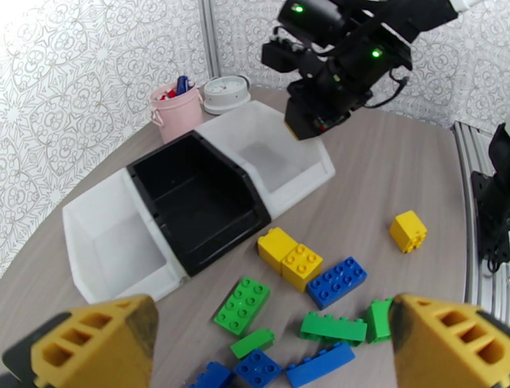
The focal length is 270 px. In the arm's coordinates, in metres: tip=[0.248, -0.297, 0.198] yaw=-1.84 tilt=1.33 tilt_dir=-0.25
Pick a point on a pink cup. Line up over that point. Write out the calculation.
Pink cup: at (176, 112)
Where the gripper would land: (282, 371)
Offset right in the image ≈ -0.166 m
Offset up in the image ≈ 0.375 m
Image right, in the arm's axes = (cos(yaw), sin(yaw)) = (cos(-1.84), sin(-1.84)) = (-0.266, -0.964)
Image up, in the arm's axes = (-sin(yaw), cos(yaw)) = (0.964, -0.266)
Move = offset right · image right + offset up · image up = -0.166 · (-0.266, -0.964) + 0.375 · (0.964, -0.266) = (0.406, 0.060) m
Target = tip + move = (0.248, -0.297) + (0.406, 0.060) = (0.654, -0.237) m
Length of the move = √(0.406² + 0.060²) = 0.410 m
Lined up before moving (within 0.02 m)? 0.410 ≥ 0.02, so no
